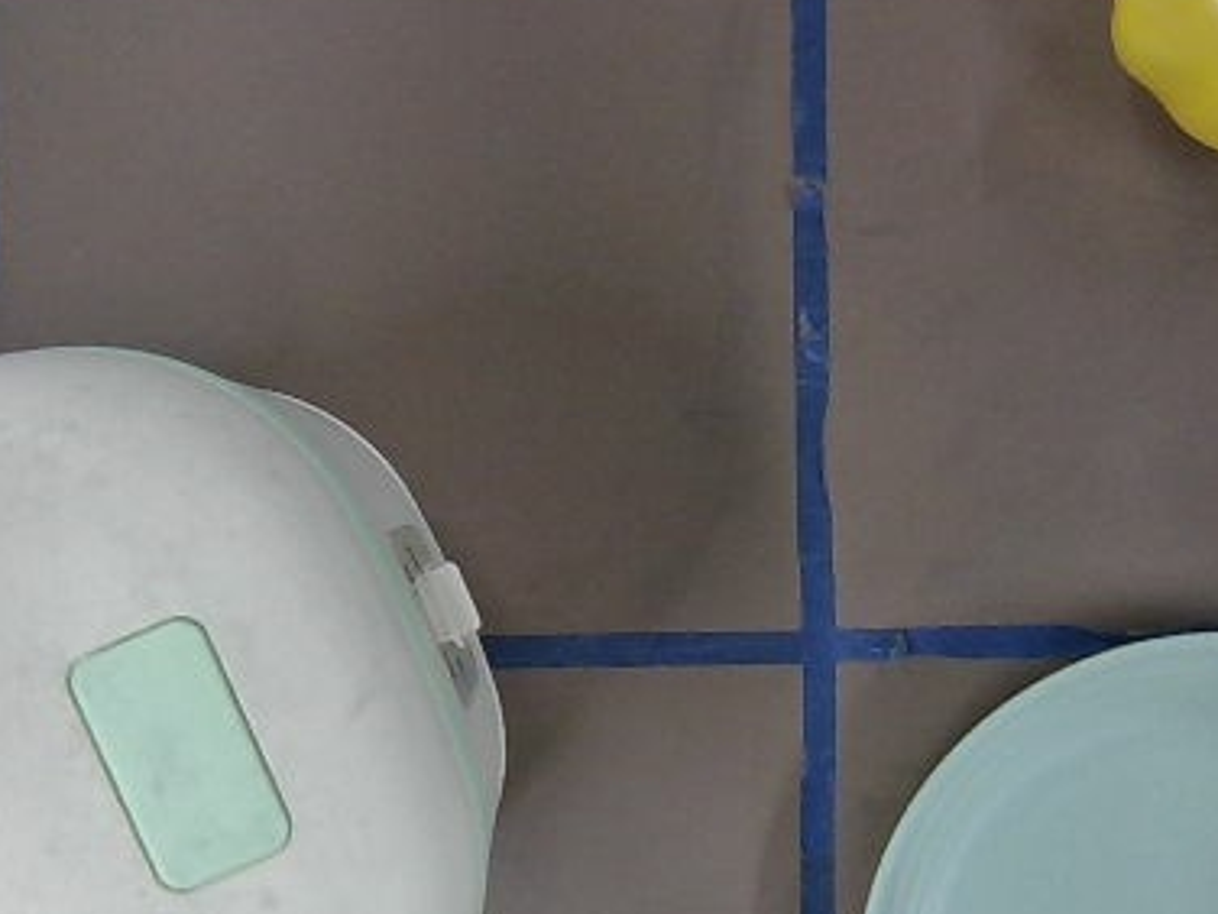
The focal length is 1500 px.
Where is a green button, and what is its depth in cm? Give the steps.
Pixel: (179, 750)
Edge pixels: (128, 639), (234, 869)
Size in pixels = √((234 - 128)² + (869 - 639)²) = 253 px
Real size ≈ 4.4 cm
Distance = focal length × real size / size in pixels = 1500 × 4.4 / 253 = 26.1 cm
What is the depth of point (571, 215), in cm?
43.7
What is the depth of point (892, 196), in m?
0.43
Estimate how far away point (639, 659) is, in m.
0.45
